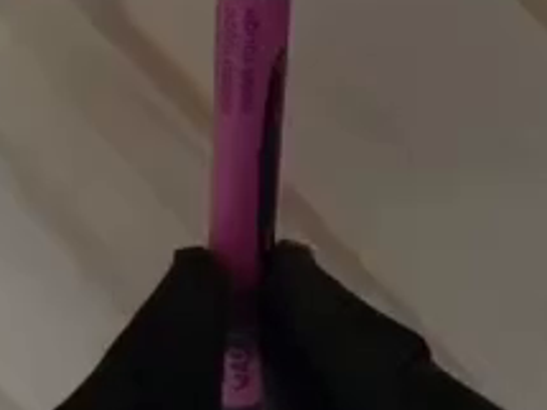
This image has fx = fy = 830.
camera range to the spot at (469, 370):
0.13 meters
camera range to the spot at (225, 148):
0.10 meters
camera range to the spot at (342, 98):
0.12 meters
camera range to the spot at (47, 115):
0.12 meters
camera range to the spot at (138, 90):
0.12 meters
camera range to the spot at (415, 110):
0.12 meters
